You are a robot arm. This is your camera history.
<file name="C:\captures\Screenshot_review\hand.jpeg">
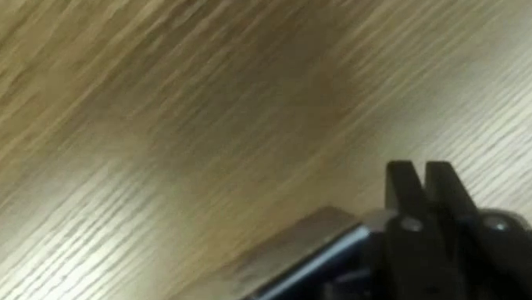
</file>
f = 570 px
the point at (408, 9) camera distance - 0.178 m
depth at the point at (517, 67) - 0.190 m
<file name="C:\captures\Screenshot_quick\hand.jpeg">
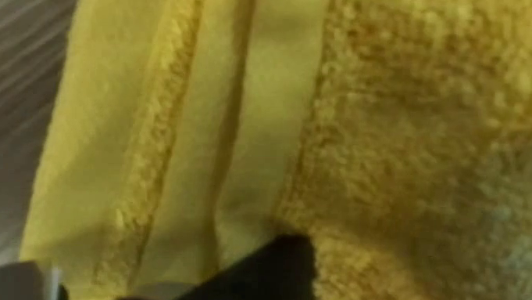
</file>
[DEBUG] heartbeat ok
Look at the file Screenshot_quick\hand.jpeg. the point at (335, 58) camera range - 0.121 m
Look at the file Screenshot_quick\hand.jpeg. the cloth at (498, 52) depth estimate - 0.114 m
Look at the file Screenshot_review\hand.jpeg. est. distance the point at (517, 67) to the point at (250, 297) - 0.137 m
